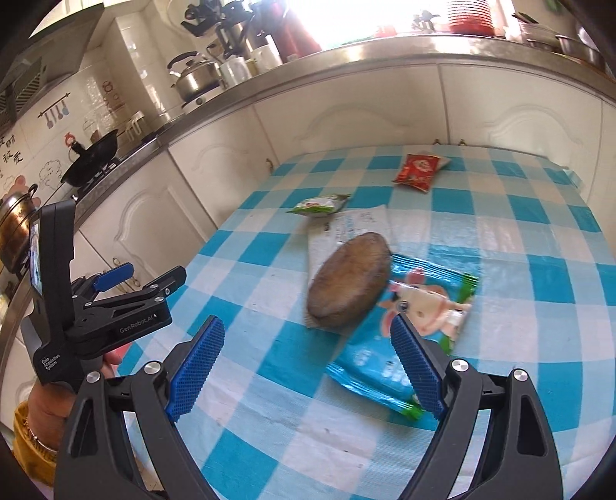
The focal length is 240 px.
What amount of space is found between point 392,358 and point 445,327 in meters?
0.044

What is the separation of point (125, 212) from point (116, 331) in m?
0.668

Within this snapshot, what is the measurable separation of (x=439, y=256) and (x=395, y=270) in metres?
0.060

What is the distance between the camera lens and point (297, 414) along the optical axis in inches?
5.65

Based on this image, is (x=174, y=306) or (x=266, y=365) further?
(x=174, y=306)

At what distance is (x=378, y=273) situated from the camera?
0.167m

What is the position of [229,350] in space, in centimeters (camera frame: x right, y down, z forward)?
(-7.6, 9.1, 20.2)

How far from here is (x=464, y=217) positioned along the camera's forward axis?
0.227 m

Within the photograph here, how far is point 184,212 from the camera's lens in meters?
0.773

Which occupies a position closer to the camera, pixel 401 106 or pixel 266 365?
pixel 266 365

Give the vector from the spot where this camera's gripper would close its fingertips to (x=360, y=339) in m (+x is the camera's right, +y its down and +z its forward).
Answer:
(0.035, 0.024, 0.028)

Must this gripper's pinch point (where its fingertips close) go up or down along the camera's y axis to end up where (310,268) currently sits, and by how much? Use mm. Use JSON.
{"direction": "up", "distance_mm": 23}

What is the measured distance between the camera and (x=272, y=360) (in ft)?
0.600

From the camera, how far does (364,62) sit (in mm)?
301

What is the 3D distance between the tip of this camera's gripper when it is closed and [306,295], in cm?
9.5

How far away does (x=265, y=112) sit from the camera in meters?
0.462

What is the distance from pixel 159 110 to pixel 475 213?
123.2 cm

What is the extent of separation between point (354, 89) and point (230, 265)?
381mm

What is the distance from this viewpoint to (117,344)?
0.357 feet

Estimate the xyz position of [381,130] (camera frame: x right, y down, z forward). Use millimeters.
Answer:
(141, -246, 407)

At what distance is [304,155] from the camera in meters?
0.509

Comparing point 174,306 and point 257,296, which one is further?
point 174,306

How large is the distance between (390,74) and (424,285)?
377 mm

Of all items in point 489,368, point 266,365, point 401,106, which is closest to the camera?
point 489,368

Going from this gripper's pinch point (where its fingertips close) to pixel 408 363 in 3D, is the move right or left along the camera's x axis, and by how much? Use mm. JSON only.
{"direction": "right", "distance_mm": 41}

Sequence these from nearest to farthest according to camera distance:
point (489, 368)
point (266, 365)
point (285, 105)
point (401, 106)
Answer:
point (489, 368) → point (266, 365) → point (401, 106) → point (285, 105)

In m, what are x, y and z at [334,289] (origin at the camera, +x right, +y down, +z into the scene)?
(0.019, 0.026, 0.179)
